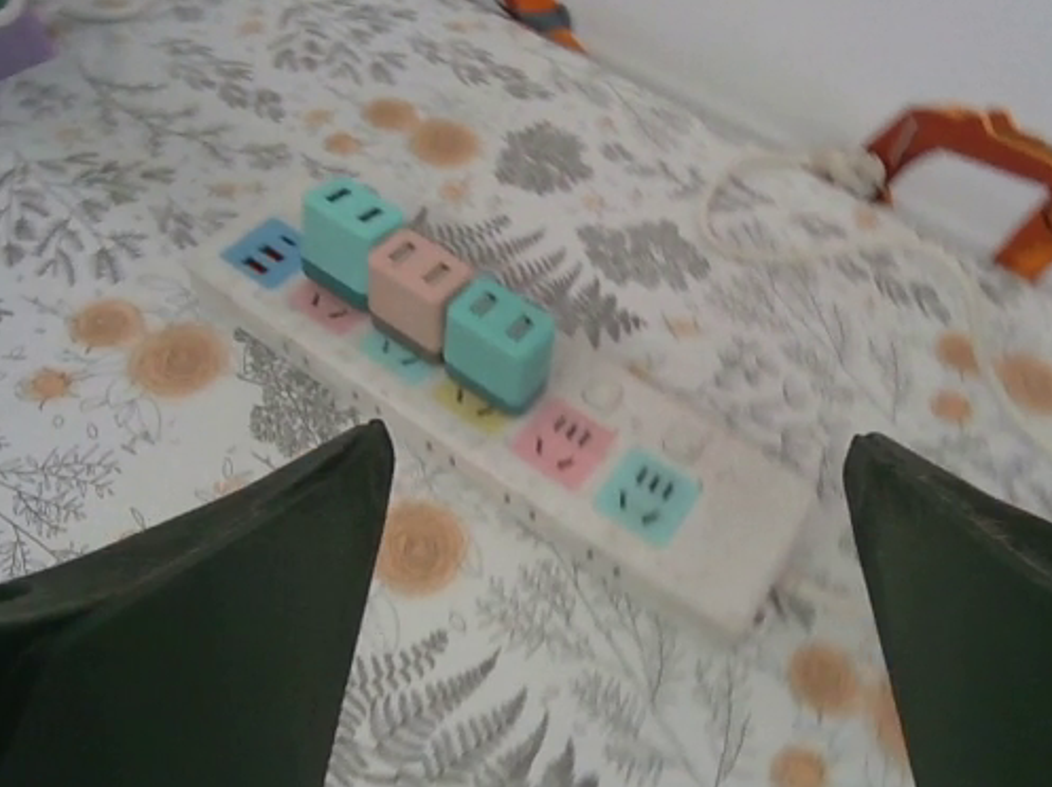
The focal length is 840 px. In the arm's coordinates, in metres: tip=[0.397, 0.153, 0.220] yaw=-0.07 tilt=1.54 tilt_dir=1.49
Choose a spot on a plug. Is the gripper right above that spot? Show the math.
Plug: pixel (498, 335)
Spot straight below the gripper: (540, 736)
Gap right in the image ≈ -0.030 m
Gap up in the image ≈ 0.126 m
Image right, in the arm's axes = (cos(yaw), sin(yaw)) = (cos(-0.07), sin(-0.07)) = (0.998, -0.070)
Image up, in the arm's axes = (-sin(yaw), cos(yaw)) = (0.070, 0.998)
Move = gap right × image right + gap up × image up = -0.030 × (0.998, -0.070) + 0.126 × (0.070, 0.998) = (-0.021, 0.128) m
Goal = tip + move = (0.397, 0.153) + (-0.021, 0.128) = (0.376, 0.281) m
Distance to move = √((-0.021)² + 0.128²) = 0.130 m
Lined up (within 0.02 m)? 0.130 ≥ 0.02, so no
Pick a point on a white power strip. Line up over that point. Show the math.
White power strip: pixel (667, 504)
Spot straight below the gripper: (540, 736)
Gap right in the image ≈ 0.044 m
Gap up in the image ≈ 0.083 m
Image right, in the arm's axes = (cos(yaw), sin(yaw)) = (cos(-0.07), sin(-0.07)) = (0.998, -0.070)
Image up, in the arm's axes = (-sin(yaw), cos(yaw)) = (0.070, 0.998)
Move = gap right × image right + gap up × image up = 0.044 × (0.998, -0.070) + 0.083 × (0.070, 0.998) = (0.050, 0.080) m
Goal = tip + move = (0.397, 0.153) + (0.050, 0.080) = (0.447, 0.233) m
Distance to move = √(0.050² + 0.080²) = 0.094 m
Lined up to begin with (within 0.02 m)? 0.094 ≥ 0.02, so no
